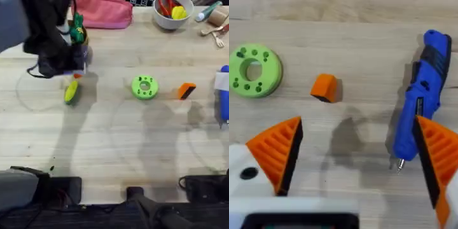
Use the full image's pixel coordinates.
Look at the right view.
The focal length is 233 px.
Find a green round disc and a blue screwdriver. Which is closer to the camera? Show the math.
Green round disc: at (252, 70), depth ≈ 39.4 cm
Blue screwdriver: at (427, 95), depth ≈ 34.2 cm
Comparison: 34.2 < 39.4
Answer: blue screwdriver
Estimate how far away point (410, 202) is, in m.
0.37
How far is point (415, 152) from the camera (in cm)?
34.2
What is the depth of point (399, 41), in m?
0.39
